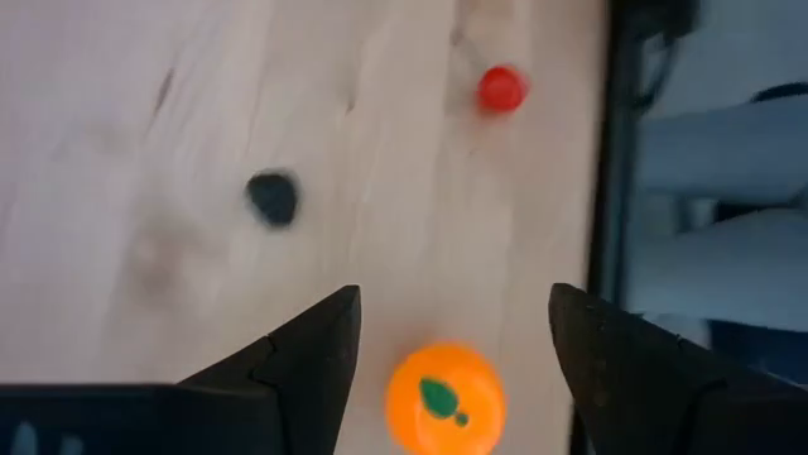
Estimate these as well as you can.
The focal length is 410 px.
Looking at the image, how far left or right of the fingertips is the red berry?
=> 3.7 cm right
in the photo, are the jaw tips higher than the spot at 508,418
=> yes
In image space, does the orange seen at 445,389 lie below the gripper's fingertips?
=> yes
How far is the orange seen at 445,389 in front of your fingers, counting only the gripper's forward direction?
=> 2.8 cm
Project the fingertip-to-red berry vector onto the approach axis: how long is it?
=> 12.2 cm
